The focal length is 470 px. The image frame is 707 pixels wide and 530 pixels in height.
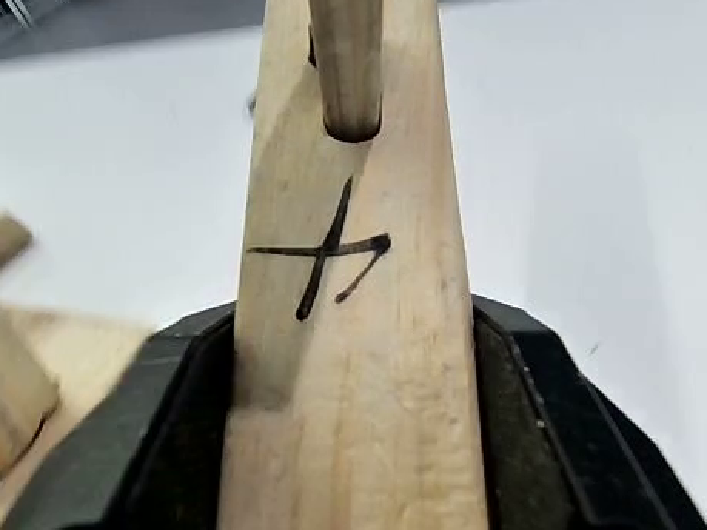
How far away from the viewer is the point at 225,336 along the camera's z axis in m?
0.08

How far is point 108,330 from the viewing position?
0.18 meters

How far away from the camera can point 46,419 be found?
153mm

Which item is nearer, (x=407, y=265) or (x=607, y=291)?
(x=407, y=265)

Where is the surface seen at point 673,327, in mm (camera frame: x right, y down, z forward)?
(105, 21, 157)

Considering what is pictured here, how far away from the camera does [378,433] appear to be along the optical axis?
0.233 feet

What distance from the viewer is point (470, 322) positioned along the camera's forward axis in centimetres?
7.9

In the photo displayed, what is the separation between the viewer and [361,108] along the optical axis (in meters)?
0.08

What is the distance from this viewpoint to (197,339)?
73 millimetres

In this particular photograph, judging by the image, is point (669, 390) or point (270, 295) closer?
point (270, 295)

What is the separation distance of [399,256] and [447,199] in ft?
0.05

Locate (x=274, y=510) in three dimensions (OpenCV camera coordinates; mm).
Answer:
(-12, 37, 69)

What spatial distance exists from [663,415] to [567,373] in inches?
4.04

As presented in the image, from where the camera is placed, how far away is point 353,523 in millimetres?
66

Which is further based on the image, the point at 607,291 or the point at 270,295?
the point at 607,291

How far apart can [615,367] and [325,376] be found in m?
0.12

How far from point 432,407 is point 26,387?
13.5 centimetres

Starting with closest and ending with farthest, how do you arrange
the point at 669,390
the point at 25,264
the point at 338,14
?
the point at 338,14
the point at 669,390
the point at 25,264

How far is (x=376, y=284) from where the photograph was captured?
0.08 meters

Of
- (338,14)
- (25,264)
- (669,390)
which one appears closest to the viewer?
(338,14)

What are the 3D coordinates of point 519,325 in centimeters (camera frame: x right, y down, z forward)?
(2.6, 1.0, 7.4)

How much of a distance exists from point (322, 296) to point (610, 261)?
0.14 m

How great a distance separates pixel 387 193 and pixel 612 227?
135mm
